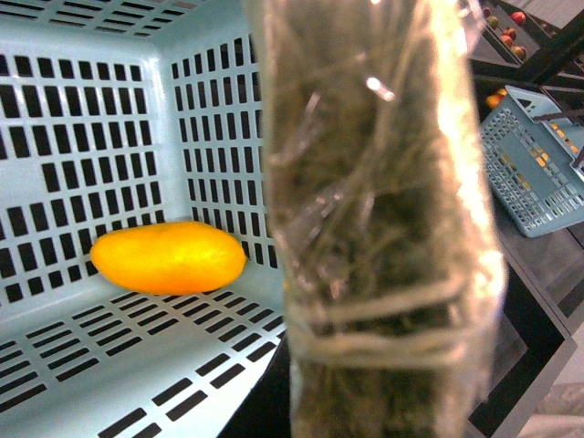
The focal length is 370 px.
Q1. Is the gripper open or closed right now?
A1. Can't tell from this view

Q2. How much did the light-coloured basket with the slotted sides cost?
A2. I can't tell what the basket cost from a photo.

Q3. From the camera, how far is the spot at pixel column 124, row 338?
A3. about 25.3 centimeters

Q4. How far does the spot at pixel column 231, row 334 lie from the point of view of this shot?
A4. about 25.4 centimeters

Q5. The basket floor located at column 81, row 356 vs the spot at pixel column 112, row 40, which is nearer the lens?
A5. the basket floor located at column 81, row 356

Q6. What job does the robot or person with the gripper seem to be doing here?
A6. It seems to be picking up or placing items in a slotted plastic basket, though a single photo doesn't show which.

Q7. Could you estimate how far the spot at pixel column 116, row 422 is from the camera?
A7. about 18.8 centimeters

